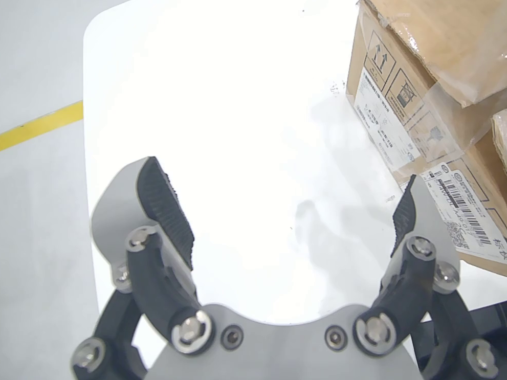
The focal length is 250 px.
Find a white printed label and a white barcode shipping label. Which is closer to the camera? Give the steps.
White printed label: at (396, 147), depth: about 25.9 cm
White barcode shipping label: at (474, 231), depth: about 19.5 cm
Depths: 19.5 < 25.9
Closer to the camera: white barcode shipping label
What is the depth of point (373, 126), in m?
0.294
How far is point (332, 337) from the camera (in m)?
0.061
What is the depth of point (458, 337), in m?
0.067
